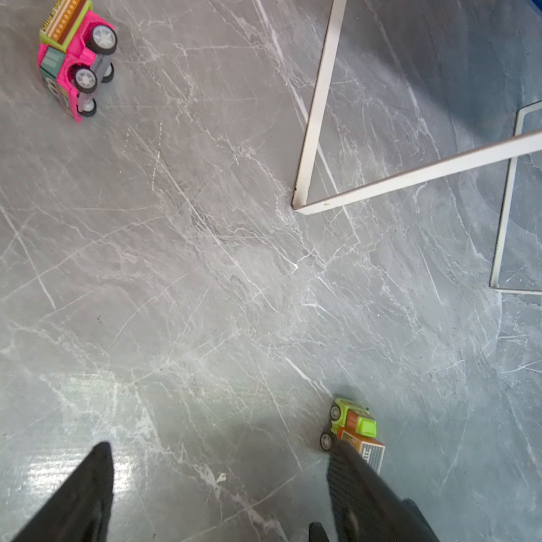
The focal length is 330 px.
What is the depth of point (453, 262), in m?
0.343
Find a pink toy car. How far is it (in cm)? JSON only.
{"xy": [76, 36], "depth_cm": 16.6}
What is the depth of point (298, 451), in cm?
26.2
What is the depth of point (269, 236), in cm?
24.7
